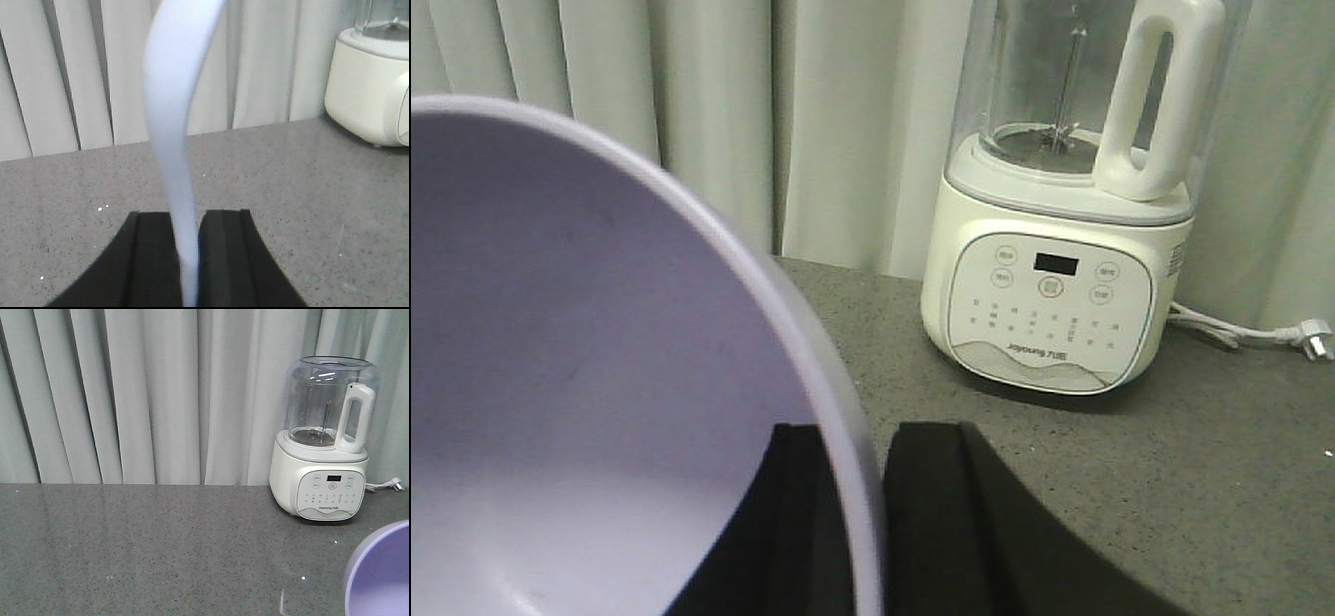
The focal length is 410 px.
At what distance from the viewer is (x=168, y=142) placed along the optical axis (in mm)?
86

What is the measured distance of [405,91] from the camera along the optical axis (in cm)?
65.9

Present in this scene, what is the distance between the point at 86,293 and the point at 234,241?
0.036m

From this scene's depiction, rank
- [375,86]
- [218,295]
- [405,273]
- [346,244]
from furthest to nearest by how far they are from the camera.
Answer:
[375,86] → [346,244] → [405,273] → [218,295]

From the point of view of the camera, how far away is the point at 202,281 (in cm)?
8.9

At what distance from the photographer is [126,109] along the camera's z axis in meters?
0.735

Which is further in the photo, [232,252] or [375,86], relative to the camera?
[375,86]

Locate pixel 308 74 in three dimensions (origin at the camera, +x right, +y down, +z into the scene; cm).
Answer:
(20.1, -15.4, 80.7)

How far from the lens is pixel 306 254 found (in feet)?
1.735

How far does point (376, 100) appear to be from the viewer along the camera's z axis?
27.33 inches

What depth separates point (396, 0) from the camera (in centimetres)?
69.3

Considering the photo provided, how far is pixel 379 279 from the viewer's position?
1.625 feet

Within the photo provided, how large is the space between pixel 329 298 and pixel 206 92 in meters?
0.424

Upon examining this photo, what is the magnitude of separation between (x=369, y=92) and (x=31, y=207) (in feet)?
1.873

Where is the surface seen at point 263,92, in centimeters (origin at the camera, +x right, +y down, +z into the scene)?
(11.5, -12.0, 80.3)

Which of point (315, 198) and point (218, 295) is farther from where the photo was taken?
point (315, 198)

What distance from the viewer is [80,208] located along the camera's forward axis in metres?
0.605

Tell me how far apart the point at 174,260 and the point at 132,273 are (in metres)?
0.010

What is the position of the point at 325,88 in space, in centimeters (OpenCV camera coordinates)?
(23.9, -13.0, 82.4)

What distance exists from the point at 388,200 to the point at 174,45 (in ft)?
2.023

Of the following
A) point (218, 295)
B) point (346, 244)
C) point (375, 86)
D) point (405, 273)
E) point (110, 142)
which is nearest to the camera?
point (218, 295)

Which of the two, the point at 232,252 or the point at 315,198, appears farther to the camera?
the point at 315,198

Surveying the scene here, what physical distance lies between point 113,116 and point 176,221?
0.666 m
